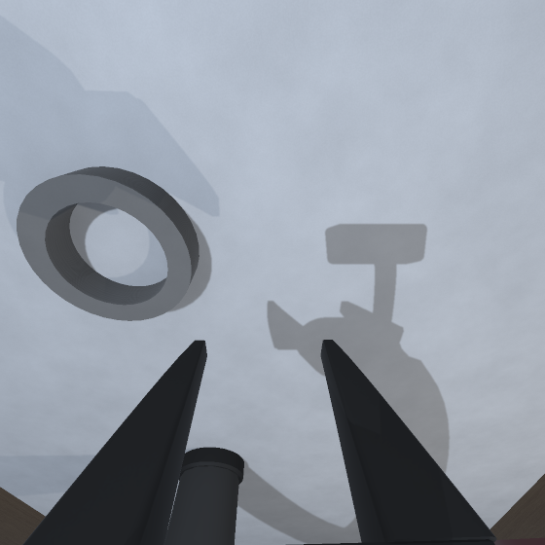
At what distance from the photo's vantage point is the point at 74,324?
234mm

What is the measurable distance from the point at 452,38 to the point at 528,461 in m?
0.548

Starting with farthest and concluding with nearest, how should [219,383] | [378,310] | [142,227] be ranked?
[219,383], [378,310], [142,227]

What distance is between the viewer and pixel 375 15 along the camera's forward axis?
130 mm

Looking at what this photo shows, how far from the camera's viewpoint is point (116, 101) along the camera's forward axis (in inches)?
5.81

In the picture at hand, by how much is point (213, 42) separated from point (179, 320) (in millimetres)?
196

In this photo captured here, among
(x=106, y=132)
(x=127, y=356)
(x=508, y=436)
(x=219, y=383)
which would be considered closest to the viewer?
(x=106, y=132)

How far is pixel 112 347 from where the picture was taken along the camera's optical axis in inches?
9.85

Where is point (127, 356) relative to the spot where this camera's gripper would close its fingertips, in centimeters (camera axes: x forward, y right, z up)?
(13.1, -13.8, -4.6)

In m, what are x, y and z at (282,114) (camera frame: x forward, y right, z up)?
(0.152, 0.006, 0.091)

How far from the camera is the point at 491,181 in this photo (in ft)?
0.568

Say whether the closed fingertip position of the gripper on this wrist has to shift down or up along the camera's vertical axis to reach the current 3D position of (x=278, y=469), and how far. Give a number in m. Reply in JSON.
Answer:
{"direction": "down", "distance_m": 0.255}

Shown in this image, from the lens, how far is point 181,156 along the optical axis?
16.3cm

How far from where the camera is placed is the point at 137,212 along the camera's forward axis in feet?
0.514

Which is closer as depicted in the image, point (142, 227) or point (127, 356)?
point (142, 227)

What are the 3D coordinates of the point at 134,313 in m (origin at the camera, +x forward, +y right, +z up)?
(0.197, -0.103, -0.031)

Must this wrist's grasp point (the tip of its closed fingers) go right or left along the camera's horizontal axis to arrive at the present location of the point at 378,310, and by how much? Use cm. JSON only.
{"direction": "right", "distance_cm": 9.6}

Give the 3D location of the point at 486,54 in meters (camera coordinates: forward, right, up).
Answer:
(0.139, 0.113, 0.115)

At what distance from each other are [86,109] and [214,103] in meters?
0.073

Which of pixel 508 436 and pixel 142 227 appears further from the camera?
pixel 508 436

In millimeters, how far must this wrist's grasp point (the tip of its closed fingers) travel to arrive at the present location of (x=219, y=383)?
184

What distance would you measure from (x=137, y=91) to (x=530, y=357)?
15.80 inches

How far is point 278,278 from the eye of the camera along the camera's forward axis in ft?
0.693

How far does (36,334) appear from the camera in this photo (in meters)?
0.240

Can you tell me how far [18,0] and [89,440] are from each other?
1.382ft

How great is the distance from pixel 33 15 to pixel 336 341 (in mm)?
287
